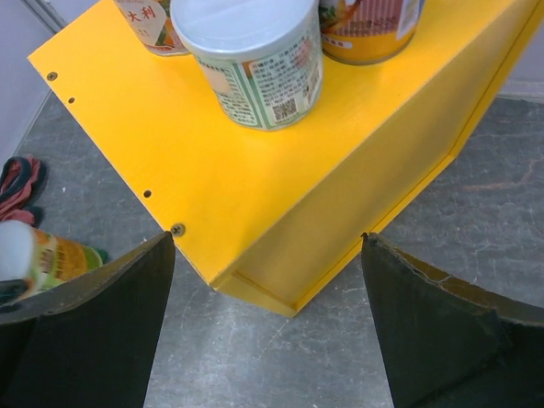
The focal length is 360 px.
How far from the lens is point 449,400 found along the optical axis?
7.8 cm

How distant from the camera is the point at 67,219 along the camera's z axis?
62.9 cm

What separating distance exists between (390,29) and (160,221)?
0.537 feet

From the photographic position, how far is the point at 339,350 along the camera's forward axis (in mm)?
479

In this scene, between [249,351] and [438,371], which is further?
[249,351]

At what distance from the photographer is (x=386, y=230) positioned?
52.3cm

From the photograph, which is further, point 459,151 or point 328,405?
point 459,151

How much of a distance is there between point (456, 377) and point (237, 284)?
155 mm

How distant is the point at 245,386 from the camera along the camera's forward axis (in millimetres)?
484

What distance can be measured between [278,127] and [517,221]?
45.0 cm

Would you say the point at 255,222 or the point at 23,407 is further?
the point at 255,222

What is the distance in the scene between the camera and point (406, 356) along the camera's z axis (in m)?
0.100

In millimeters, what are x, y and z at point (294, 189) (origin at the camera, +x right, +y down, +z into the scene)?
(12, -8, 195)

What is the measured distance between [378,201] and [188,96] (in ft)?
0.755

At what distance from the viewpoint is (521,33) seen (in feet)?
1.005

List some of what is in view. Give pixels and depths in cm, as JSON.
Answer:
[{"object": "small can", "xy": [254, 57], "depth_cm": 15.2}]

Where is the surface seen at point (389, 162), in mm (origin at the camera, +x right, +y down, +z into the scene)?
(91, -33, 280)

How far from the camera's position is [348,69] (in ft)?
0.708
